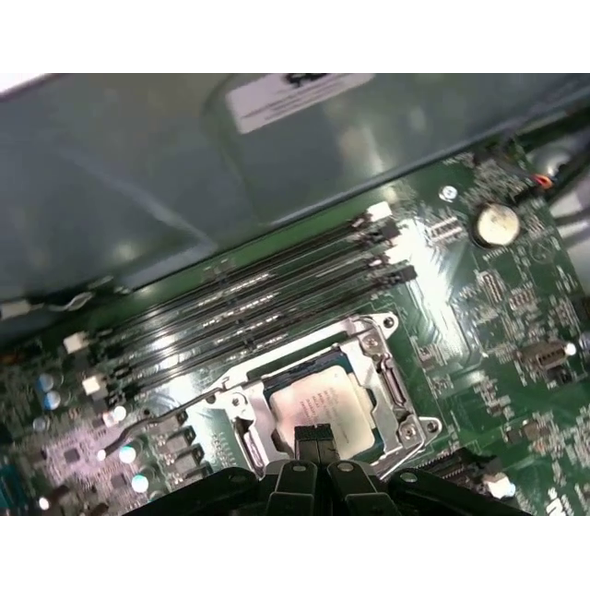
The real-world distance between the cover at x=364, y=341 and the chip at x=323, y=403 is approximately 1.4 inches.
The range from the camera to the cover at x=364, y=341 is 6.8 inches.
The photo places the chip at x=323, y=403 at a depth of 6.7 inches.
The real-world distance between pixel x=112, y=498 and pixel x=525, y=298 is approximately 8.9 inches.
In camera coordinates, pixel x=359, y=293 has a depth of 6.9 inches.
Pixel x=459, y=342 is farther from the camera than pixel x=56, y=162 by 4.6 inches.
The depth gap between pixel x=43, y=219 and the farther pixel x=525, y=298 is 3.9 inches.
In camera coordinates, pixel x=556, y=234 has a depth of 7.1 inches.
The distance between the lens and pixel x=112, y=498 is 7.0 inches.
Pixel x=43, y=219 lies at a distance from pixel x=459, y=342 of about 6.8 inches.
